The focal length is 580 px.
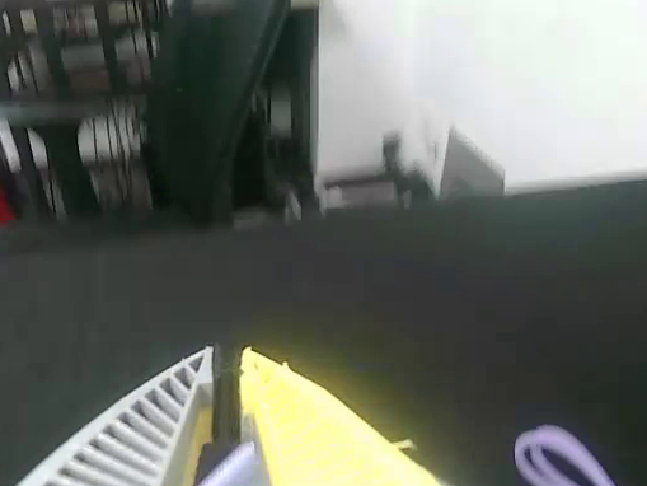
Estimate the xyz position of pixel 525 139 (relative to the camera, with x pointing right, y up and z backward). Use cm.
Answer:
(48.5, 24.9, -144.8)

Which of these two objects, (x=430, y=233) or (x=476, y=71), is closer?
(x=430, y=233)

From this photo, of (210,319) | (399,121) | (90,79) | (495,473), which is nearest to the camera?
(495,473)

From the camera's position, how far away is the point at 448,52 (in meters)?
1.74

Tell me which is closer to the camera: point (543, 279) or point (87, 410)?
point (87, 410)

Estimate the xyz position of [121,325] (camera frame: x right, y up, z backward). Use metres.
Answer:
(-0.173, -0.070, -0.485)

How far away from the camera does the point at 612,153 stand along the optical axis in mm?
1190

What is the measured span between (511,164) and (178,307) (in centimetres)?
121.1

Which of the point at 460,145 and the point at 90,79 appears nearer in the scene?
the point at 90,79

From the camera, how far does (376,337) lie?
474 millimetres

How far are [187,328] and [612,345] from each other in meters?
0.34

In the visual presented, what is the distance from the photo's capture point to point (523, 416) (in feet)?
1.33

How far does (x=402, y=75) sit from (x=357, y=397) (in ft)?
5.67

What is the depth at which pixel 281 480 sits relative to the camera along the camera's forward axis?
88mm

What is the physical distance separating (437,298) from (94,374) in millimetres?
295

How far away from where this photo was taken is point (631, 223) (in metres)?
0.62

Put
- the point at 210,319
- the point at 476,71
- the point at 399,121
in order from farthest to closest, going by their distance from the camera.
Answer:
the point at 399,121 → the point at 476,71 → the point at 210,319

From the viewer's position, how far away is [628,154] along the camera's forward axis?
45.28 inches

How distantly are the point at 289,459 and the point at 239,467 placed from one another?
0.29m

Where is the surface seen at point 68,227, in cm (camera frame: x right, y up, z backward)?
(-50.8, 3.2, -111.9)

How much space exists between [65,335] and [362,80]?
1656 mm

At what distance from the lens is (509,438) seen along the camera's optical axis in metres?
0.39

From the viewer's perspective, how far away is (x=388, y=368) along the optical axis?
1.458ft
